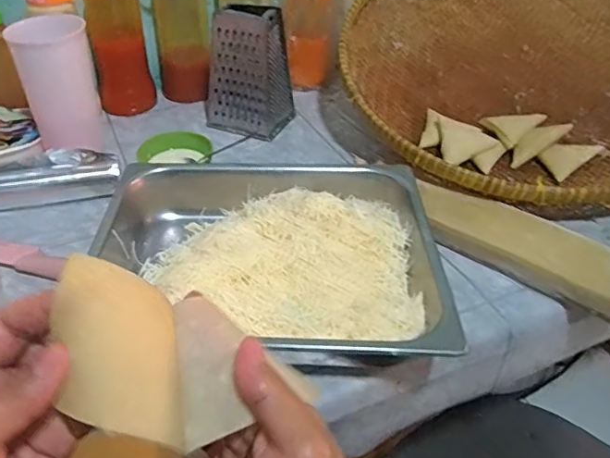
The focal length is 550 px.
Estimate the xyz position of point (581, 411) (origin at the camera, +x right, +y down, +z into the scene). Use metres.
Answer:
(0.667, 0.443, 1.449)

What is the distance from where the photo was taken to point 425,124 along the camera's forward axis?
2.465 ft

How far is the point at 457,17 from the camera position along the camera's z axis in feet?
2.77

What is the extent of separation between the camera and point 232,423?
259 millimetres

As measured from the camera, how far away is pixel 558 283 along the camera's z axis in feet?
1.80

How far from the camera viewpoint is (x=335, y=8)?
0.82 meters

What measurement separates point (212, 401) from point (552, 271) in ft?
1.34

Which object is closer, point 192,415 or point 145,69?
point 192,415

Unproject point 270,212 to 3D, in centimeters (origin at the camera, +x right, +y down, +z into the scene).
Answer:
(-3.8, -1.8, 57.5)

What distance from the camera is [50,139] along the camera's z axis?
640 mm

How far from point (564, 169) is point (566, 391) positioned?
3.230 feet

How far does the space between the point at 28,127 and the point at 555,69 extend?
734mm

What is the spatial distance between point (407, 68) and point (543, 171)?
239 mm

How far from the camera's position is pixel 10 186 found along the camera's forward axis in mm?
623

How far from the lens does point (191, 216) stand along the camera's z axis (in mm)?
614

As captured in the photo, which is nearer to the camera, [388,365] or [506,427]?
[388,365]

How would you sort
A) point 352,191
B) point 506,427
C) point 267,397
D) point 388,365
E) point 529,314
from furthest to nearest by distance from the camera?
point 506,427, point 352,191, point 529,314, point 388,365, point 267,397

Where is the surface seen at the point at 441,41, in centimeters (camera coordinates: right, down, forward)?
(19.8, -27.9, 83.1)

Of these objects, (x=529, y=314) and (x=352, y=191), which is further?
(x=352, y=191)

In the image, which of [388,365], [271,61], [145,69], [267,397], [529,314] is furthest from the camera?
[145,69]

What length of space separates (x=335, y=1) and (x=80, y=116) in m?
0.41

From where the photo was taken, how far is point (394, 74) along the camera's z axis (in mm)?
804

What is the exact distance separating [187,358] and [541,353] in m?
0.43
